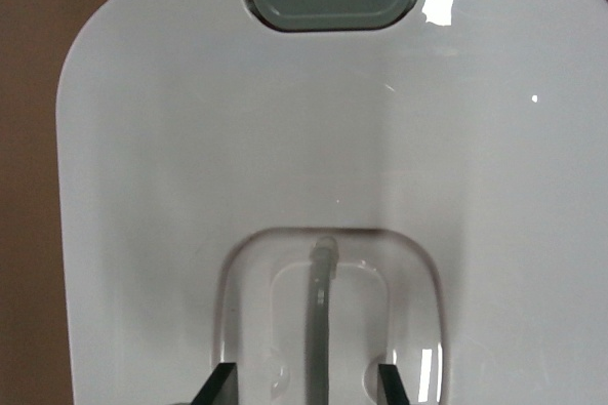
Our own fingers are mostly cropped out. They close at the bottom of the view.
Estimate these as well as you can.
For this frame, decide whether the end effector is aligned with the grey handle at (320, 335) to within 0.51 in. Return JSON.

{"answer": false}

